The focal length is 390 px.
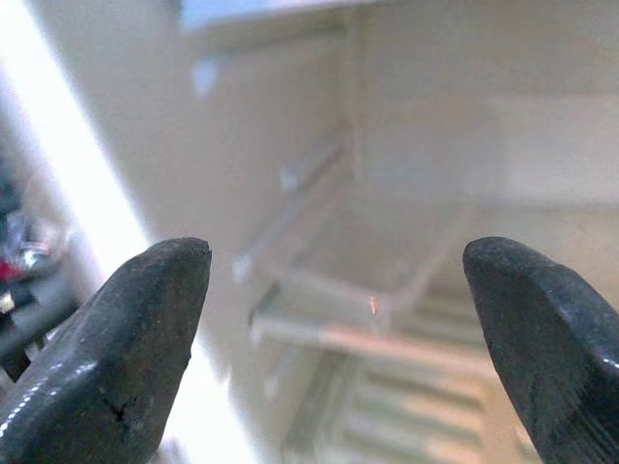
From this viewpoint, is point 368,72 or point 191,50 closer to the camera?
point 191,50

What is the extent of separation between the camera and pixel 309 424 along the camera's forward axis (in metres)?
0.373

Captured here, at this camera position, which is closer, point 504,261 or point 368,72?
point 504,261

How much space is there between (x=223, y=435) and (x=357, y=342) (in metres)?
0.114

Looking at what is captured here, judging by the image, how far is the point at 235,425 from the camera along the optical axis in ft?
0.908

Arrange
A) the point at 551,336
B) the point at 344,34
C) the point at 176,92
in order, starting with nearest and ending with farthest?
the point at 551,336 → the point at 176,92 → the point at 344,34

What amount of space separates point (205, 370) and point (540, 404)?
0.678 ft

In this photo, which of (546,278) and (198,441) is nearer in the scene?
(546,278)

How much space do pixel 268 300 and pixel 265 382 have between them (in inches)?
2.73

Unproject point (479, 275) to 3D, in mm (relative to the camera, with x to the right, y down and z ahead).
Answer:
(40, 11, 91)

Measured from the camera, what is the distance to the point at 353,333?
251 mm

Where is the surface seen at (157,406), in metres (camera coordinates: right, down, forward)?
(-0.027, 0.032, 0.070)

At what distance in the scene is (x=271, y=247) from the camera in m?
0.291

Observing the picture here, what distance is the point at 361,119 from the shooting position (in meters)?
0.412

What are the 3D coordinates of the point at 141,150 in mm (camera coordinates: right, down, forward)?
(-76, -35, 180)

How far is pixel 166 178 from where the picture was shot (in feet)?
0.637

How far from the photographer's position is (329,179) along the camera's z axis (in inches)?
14.85

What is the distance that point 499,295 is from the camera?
0.272 ft

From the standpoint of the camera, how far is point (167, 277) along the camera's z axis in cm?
7.3

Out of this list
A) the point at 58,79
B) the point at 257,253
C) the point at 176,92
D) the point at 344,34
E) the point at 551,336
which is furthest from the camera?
the point at 344,34

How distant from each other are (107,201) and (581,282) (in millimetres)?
169

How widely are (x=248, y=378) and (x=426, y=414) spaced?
18.4 centimetres

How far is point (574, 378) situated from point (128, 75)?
18.4 cm
